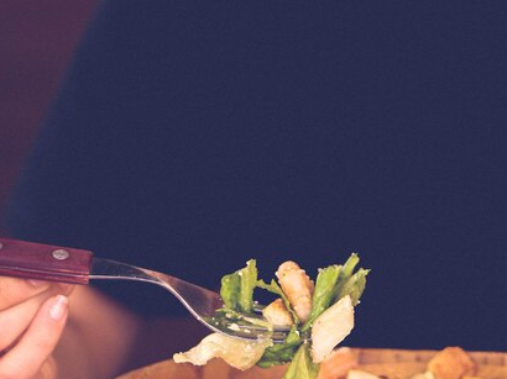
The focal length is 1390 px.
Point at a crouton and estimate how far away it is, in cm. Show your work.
Position in the image: (330, 329)
Opposite edges: (312, 359), (350, 298)
Size in the image = √((350 − 312)² + (359 − 298)²) = 72 px
Physical size ≈ 2.9 cm
Depth = focal length × physical size ÷ size in the image = 1390 × 2.9 ÷ 72 = 56.0 cm
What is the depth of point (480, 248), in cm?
79.3
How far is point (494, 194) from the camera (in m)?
0.788
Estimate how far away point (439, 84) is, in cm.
78.7
